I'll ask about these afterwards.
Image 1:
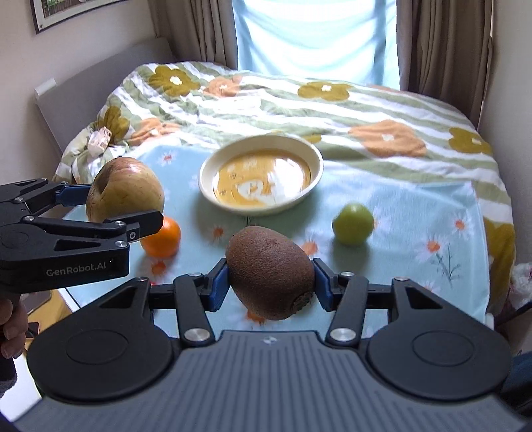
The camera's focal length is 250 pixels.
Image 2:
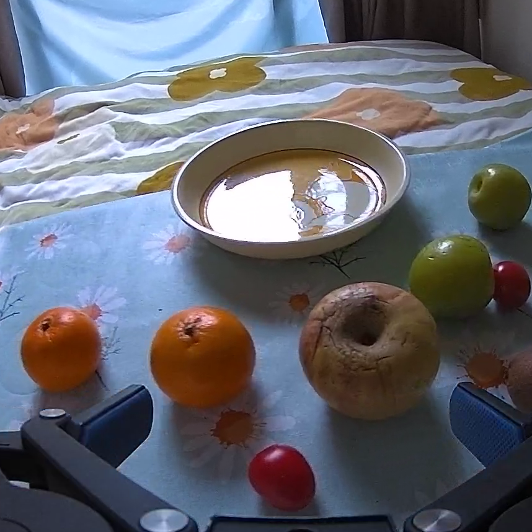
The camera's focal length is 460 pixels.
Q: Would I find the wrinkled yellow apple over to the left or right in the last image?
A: Right.
